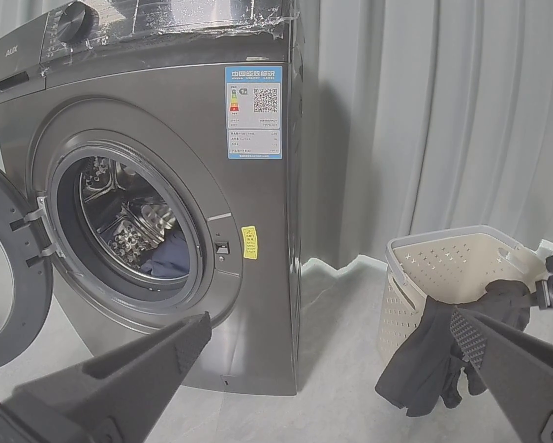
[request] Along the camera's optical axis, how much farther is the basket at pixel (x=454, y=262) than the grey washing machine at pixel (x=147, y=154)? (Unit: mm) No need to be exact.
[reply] 300
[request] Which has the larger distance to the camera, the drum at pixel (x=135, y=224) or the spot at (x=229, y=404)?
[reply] drum at pixel (x=135, y=224)
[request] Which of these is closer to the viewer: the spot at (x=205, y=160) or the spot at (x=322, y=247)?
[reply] spot at (x=205, y=160)
